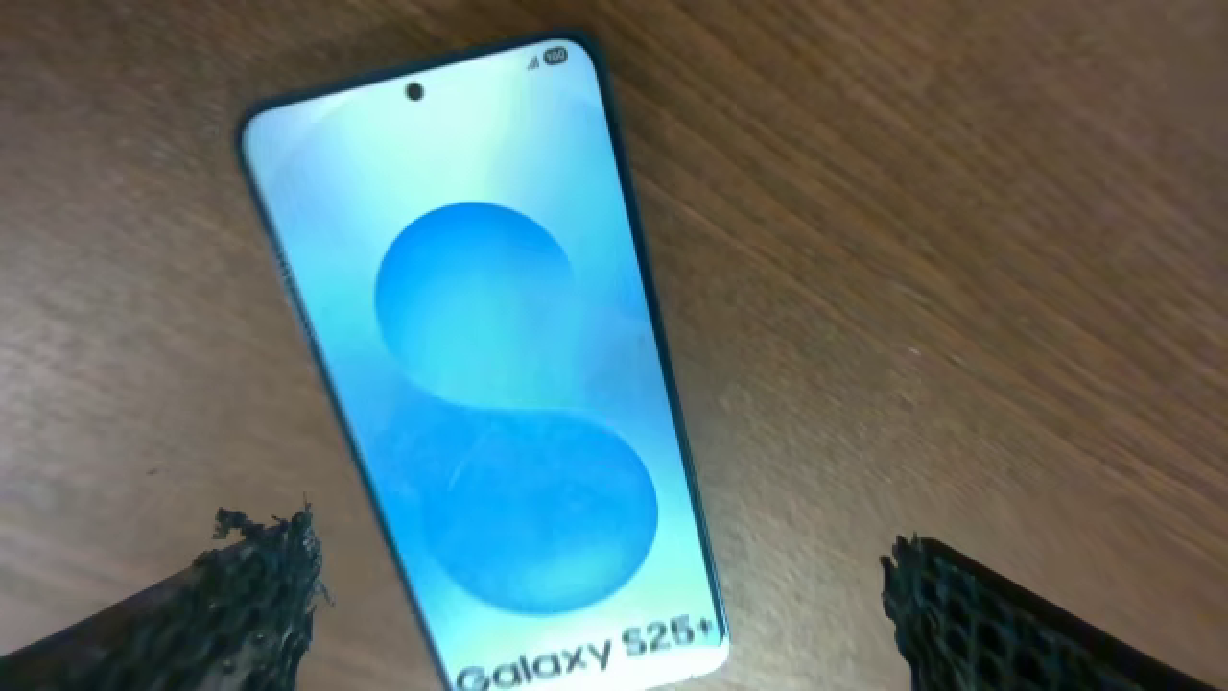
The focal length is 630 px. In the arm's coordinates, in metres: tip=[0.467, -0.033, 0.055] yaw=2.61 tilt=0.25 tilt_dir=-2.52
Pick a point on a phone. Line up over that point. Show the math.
Phone: pixel (442, 175)
Spot straight below the gripper: (586, 429)
Error right in the image ~ -0.031 m
Error up in the image ~ 0.059 m
Image right, in the arm's axes = (cos(yaw), sin(yaw)) = (cos(2.61), sin(2.61)) = (-0.862, 0.507)
Image up, in the arm's axes = (-sin(yaw), cos(yaw)) = (-0.507, -0.862)
Move = error right * image right + error up * image up = -0.031 * (-0.862, 0.507) + 0.059 * (-0.507, -0.862) = (-0.003, -0.067) m
Goal = tip + move = (0.467, -0.033) + (-0.003, -0.067) = (0.464, -0.100) m
Distance to move = sqrt((-0.003)**2 + (-0.067)**2) = 0.067 m
Lined up already (within 0.02 m)? 0.067 >= 0.02, so no
